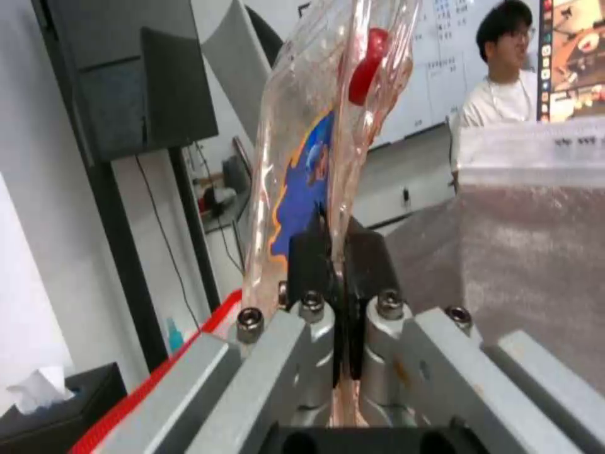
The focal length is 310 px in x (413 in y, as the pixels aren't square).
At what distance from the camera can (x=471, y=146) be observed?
0.750ft

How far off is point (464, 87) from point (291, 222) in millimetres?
2981

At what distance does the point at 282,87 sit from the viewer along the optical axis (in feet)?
0.531

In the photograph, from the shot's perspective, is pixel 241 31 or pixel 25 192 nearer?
pixel 25 192

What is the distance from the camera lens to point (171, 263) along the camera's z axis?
120.3 centimetres

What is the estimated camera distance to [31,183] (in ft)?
2.101

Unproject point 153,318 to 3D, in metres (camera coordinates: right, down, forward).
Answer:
(-0.402, 0.183, 0.819)

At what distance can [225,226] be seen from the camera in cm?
177.7

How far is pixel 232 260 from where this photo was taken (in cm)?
178.0

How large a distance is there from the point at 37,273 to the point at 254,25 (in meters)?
1.148

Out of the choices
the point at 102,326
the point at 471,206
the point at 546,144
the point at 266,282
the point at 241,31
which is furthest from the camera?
the point at 241,31

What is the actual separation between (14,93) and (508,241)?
2.911ft

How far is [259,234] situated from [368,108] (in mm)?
71

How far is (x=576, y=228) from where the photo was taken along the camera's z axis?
0.644 feet

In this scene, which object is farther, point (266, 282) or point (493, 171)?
point (493, 171)

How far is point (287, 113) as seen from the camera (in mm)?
160

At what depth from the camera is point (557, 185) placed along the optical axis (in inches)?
7.60

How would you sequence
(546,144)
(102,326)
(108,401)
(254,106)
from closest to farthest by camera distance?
(546,144) < (108,401) < (102,326) < (254,106)

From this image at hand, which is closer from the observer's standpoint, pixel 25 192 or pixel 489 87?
pixel 25 192

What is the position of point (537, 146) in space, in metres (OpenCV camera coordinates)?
(0.151, -0.039, 0.197)

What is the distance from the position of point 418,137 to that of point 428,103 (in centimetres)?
26.4

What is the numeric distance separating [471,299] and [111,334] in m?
0.859

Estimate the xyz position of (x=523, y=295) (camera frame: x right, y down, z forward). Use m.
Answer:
(0.173, 0.040, 0.241)
